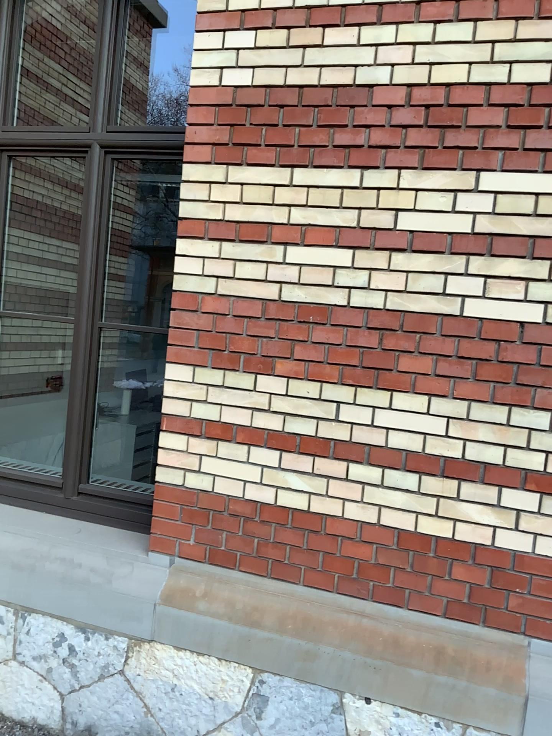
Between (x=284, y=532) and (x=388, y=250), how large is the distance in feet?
3.64

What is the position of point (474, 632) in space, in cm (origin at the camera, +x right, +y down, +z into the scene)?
(69, 94, 211)

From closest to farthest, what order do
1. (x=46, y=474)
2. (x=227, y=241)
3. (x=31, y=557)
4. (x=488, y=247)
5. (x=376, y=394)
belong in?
(x=488, y=247), (x=376, y=394), (x=227, y=241), (x=31, y=557), (x=46, y=474)

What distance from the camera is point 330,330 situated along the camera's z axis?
2230 mm

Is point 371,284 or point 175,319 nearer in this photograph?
point 371,284

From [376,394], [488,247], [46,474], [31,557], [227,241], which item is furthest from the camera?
[46,474]

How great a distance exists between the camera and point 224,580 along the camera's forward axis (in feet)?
7.75

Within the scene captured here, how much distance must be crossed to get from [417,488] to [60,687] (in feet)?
5.53

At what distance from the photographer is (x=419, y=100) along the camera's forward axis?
6.94 ft

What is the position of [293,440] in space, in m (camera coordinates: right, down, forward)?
(0.07, 0.30, 2.28)

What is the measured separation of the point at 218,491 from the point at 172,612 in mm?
492

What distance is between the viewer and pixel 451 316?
211cm

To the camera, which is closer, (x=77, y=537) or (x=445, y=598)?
(x=445, y=598)

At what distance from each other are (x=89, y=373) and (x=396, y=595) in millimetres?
1619

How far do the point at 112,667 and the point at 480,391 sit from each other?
1.79 metres

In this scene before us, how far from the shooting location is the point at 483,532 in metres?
2.10

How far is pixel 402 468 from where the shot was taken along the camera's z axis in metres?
2.17

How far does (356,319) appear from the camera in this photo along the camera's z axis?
86.7 inches

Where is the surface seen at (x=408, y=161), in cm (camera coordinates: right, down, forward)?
(47, -69, 213)

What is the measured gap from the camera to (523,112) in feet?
6.62

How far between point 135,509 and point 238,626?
2.41ft

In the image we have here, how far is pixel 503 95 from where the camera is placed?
2037 millimetres

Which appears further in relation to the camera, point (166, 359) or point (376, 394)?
point (166, 359)
